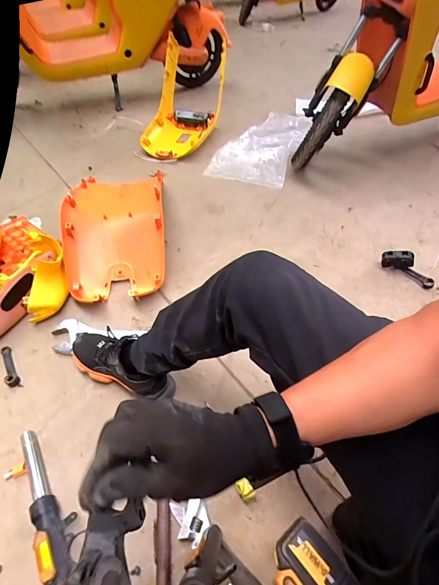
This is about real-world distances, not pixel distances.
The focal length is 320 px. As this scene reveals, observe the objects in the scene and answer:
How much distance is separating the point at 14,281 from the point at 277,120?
145.8 centimetres

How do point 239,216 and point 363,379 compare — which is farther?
point 239,216

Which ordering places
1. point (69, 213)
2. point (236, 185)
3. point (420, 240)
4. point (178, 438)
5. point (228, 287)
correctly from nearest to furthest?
point (178, 438), point (228, 287), point (69, 213), point (420, 240), point (236, 185)

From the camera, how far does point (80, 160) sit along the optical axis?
1.50 metres

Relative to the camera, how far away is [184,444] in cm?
23.7

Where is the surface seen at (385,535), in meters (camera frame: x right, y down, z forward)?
(0.205, 0.300, 0.388)

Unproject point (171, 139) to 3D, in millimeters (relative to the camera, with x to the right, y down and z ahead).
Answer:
(-246, -779, 1607)

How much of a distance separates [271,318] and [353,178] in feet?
3.69

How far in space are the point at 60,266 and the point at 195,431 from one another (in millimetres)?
808

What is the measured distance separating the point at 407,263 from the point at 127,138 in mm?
1430

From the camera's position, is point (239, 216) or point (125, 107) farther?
point (125, 107)

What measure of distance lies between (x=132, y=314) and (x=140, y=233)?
25.6cm

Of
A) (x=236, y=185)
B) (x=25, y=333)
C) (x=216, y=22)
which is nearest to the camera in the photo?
(x=25, y=333)

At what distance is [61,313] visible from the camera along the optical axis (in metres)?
0.88

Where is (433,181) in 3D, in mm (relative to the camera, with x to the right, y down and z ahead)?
(883, -457, 1299)

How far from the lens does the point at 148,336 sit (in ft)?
2.10

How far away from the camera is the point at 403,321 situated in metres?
0.31

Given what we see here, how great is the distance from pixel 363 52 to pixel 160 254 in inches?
39.03

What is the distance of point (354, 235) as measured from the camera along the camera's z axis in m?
1.07

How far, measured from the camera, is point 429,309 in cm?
30.5

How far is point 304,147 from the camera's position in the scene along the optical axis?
115.2 cm

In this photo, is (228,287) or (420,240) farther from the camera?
(420,240)

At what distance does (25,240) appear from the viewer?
106.8 cm
